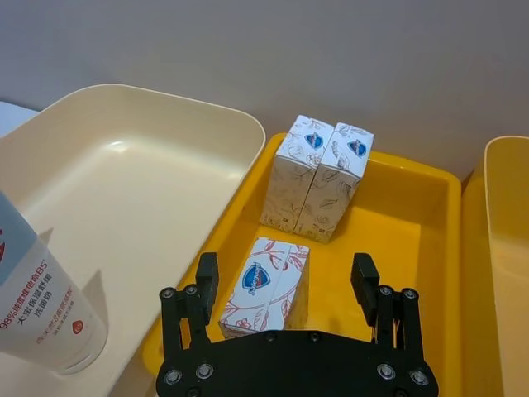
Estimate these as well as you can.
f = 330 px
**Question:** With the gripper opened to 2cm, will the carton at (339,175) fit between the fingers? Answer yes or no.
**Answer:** no

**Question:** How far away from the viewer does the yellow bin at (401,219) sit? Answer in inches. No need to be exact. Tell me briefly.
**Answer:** Measured from the camera, the yellow bin at (401,219) is 13in away.

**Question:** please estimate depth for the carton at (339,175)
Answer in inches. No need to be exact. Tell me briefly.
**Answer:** From where the picture was taken, the carton at (339,175) is about 10in away.

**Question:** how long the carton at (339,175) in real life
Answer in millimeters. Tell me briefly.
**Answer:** The object referred to as the carton at (339,175) is roughly 111mm long.

